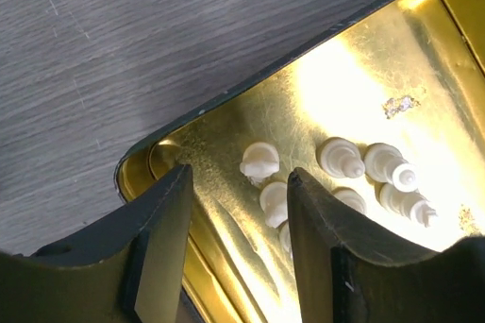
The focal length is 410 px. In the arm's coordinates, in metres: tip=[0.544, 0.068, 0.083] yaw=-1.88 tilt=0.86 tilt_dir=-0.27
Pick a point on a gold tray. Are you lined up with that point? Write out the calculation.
Gold tray: pixel (440, 48)
Going straight down, the gripper lands at: (244, 158)
Offset right in the image ~ 0.097 m
Offset up in the image ~ 0.054 m
Image right, in the arm's axes = (cos(yaw), sin(yaw)) = (cos(-1.88), sin(-1.88)) = (-0.304, -0.953)
Image up, in the arm's axes = (-sin(yaw), cos(yaw)) = (0.953, -0.304)
Move = offset right * image right + offset up * image up = 0.097 * (-0.304, -0.953) + 0.054 * (0.953, -0.304) = (0.022, -0.109) m
New position = tip + move = (0.544, 0.068) + (0.022, -0.109) = (0.566, -0.041) m
Distance to move = sqrt(0.022**2 + (-0.109)**2) = 0.111 m
Lined up (within 0.02 m)? 0.111 >= 0.02, so no
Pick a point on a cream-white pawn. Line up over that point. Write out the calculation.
Cream-white pawn: pixel (340, 155)
Going straight down, the gripper lands at: (244, 158)
Offset right in the image ~ 0.047 m
Offset up in the image ~ 0.002 m
Image right, in the arm's axes = (cos(yaw), sin(yaw)) = (cos(-1.88), sin(-1.88)) = (-0.304, -0.953)
Image up, in the arm's axes = (-sin(yaw), cos(yaw)) = (0.953, -0.304)
Move = offset right * image right + offset up * image up = 0.047 * (-0.304, -0.953) + 0.002 * (0.953, -0.304) = (-0.012, -0.045) m
New position = tip + move = (0.544, 0.068) + (-0.012, -0.045) = (0.532, 0.023) m
Distance to move = sqrt((-0.012)**2 + (-0.045)**2) = 0.047 m
Lined up to begin with (within 0.02 m)? 0.047 >= 0.02, so no
